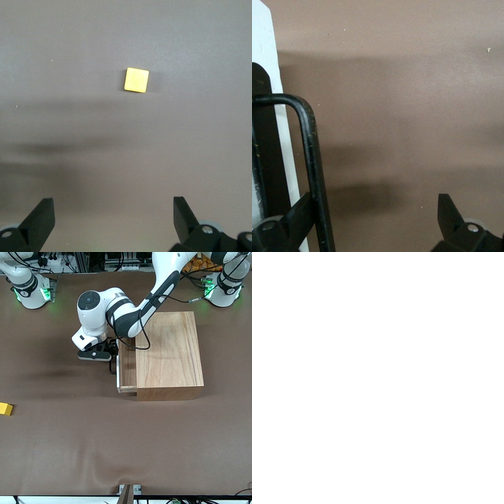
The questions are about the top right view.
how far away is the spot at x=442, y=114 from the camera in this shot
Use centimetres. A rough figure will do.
The spot at x=442, y=114 sits about 28 centimetres away.
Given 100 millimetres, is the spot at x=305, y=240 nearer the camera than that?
no
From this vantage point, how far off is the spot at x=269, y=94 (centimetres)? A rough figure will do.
16 centimetres, roughly.
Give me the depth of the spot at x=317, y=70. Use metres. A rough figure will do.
0.29 metres, roughly.
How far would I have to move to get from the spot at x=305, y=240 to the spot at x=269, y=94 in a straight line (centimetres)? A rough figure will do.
Around 14 centimetres.
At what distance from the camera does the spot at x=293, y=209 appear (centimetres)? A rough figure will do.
I'd estimate 13 centimetres.
